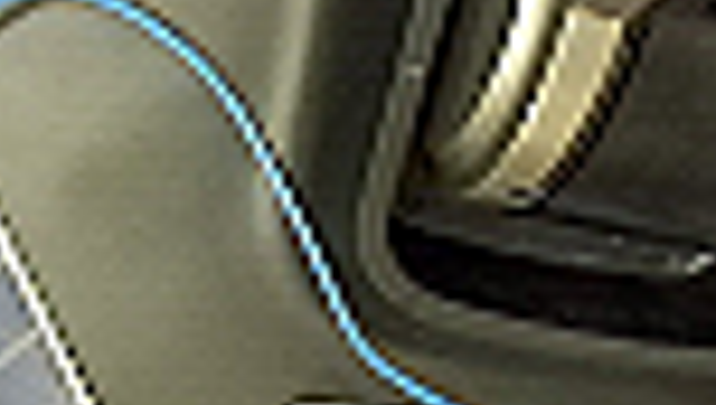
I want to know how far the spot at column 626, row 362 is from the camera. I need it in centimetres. ~31.0 centimetres
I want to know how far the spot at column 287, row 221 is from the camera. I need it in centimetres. ~30.4 centimetres
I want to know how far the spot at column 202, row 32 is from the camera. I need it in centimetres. ~29.3 centimetres
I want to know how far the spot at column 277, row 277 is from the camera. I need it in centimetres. ~30.8 centimetres
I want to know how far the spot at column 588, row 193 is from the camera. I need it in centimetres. ~24.5 centimetres
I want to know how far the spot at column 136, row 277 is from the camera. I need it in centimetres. ~30.2 centimetres
